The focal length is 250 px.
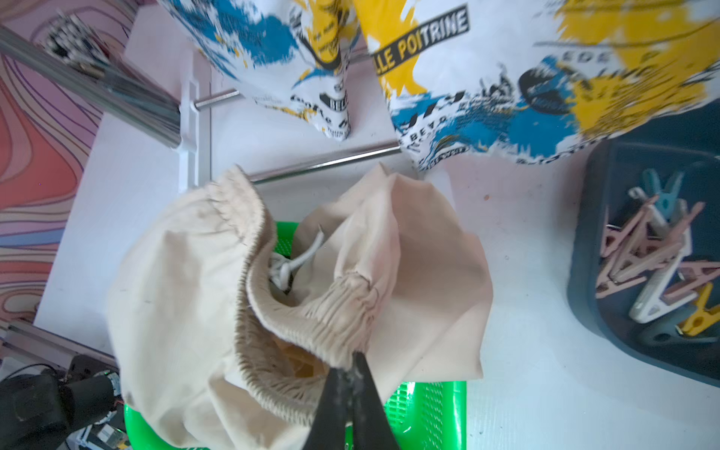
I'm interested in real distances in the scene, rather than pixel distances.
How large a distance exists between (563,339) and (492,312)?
0.075 m

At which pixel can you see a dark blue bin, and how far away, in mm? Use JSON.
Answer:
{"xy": [584, 272], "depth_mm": 257}

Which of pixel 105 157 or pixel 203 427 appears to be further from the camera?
pixel 105 157

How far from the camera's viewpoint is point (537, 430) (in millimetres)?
279

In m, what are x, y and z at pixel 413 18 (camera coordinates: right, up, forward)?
(0.051, 0.147, 0.193)

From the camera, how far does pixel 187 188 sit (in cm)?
41.2

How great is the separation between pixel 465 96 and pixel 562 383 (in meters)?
0.309

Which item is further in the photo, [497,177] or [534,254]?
[497,177]

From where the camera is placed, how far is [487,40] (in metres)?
0.180

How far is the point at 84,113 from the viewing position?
0.582 metres

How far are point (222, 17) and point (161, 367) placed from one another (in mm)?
325

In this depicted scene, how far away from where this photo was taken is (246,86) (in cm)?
38.6

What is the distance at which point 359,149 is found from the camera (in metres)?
0.395

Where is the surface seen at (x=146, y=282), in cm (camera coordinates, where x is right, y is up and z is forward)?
(-15.5, -4.2, 19.4)

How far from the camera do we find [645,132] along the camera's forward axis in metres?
0.293

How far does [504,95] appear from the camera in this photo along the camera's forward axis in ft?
0.659

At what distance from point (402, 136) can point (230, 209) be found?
19.2cm

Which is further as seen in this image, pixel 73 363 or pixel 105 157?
pixel 105 157
